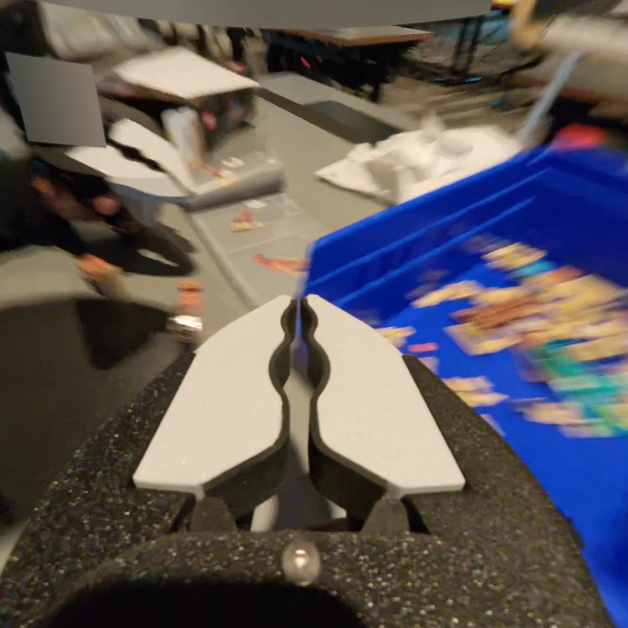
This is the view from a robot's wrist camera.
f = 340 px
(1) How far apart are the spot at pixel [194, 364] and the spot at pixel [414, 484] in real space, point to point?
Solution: Roughly 5.9 cm
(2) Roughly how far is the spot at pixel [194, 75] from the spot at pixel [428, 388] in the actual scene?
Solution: Roughly 63.1 cm
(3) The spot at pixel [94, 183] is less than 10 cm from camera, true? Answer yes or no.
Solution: No
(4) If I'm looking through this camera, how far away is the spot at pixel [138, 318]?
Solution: Roughly 28.8 cm
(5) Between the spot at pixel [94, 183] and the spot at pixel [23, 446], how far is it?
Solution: Roughly 19.7 cm
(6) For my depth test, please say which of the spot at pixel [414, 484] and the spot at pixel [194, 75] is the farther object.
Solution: The spot at pixel [194, 75]
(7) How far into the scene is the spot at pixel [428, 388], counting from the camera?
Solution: Roughly 8.6 cm
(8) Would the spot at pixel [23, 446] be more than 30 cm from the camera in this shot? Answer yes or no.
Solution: No
